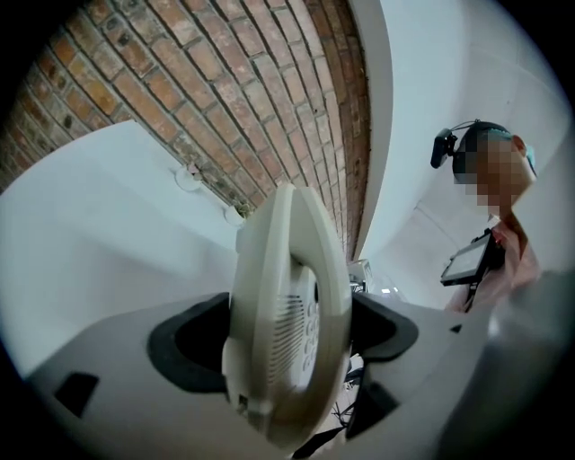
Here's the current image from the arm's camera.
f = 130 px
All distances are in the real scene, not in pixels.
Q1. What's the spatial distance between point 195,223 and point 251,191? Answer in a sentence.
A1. The distance is about 27.1 centimetres.

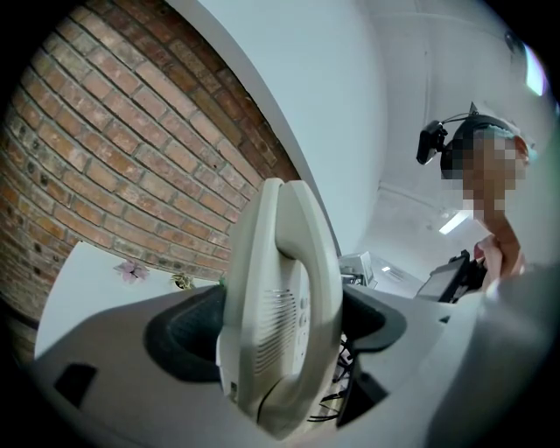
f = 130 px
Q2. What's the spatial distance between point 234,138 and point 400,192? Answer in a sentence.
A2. The distance is about 247.9 centimetres.

